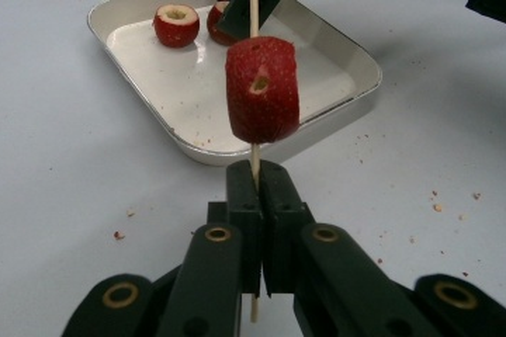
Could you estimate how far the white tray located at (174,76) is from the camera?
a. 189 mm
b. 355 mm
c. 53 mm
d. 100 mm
a. 189 mm
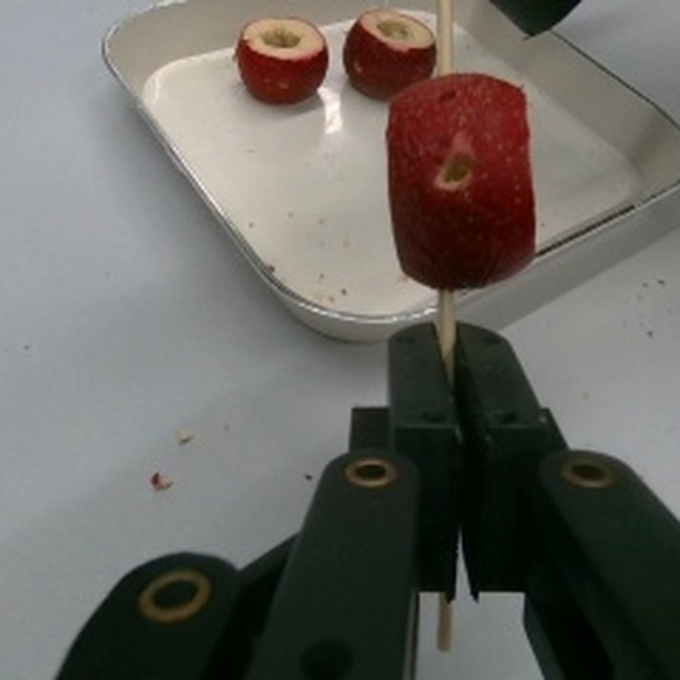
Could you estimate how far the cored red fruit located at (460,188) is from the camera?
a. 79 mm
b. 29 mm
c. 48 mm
a. 79 mm
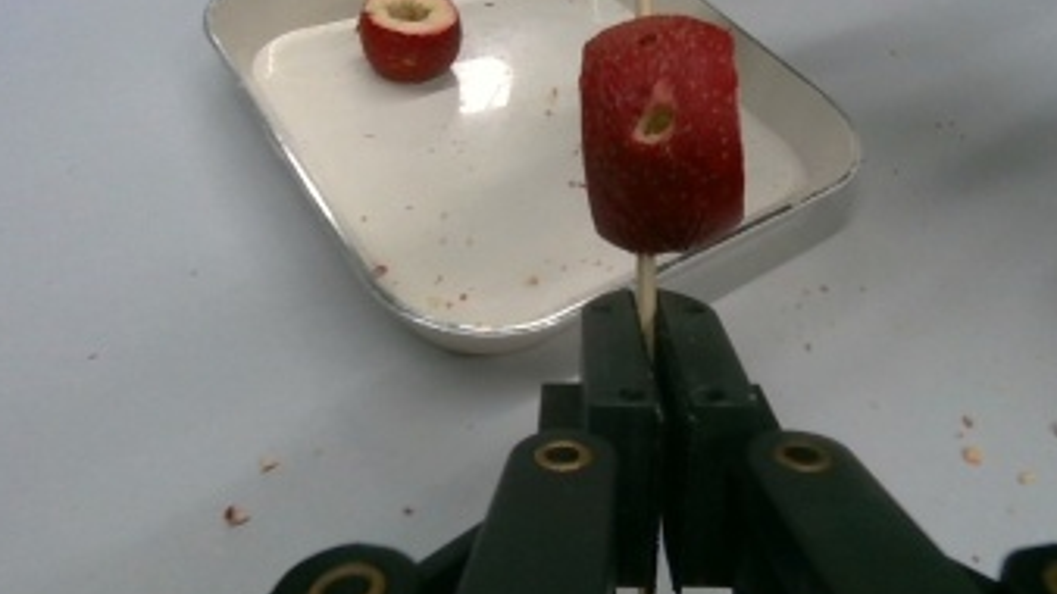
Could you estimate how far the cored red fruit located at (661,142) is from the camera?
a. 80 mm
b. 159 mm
a. 80 mm
